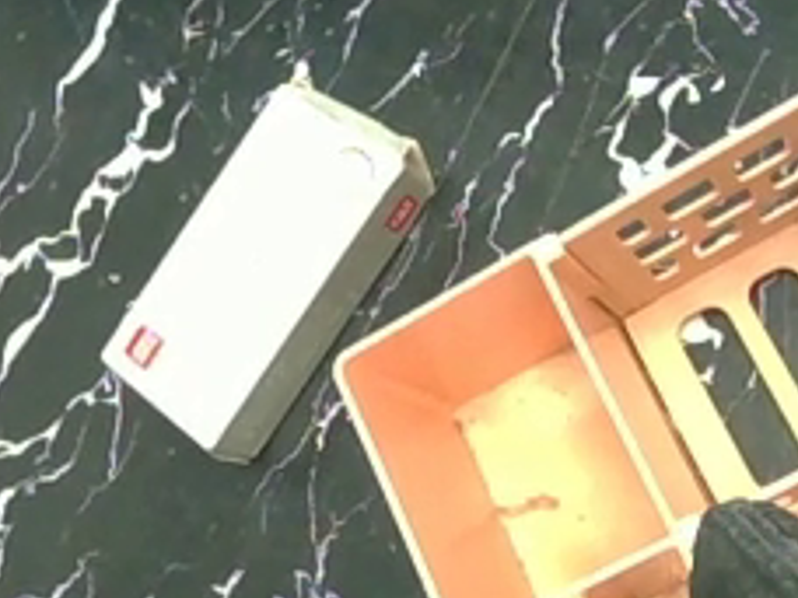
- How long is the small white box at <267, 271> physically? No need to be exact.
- 11 cm
